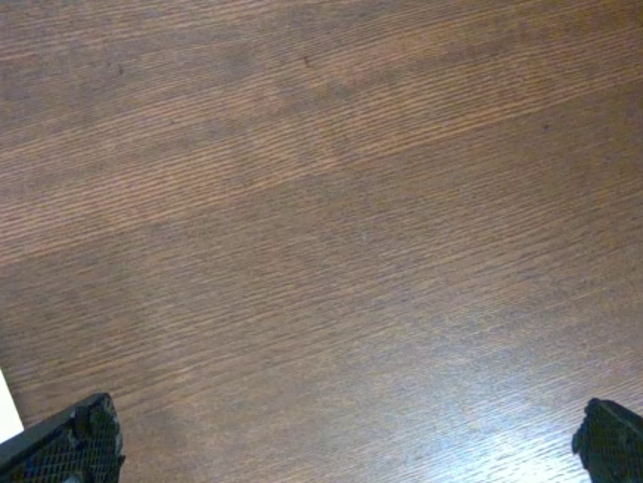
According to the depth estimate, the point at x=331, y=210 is 0.300m from the camera.
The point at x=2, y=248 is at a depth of 0.282m.
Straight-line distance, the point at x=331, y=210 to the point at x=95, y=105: 0.154m.
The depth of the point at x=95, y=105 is 0.293m.
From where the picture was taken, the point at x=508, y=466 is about 0.298m away.
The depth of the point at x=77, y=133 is 0.290m.
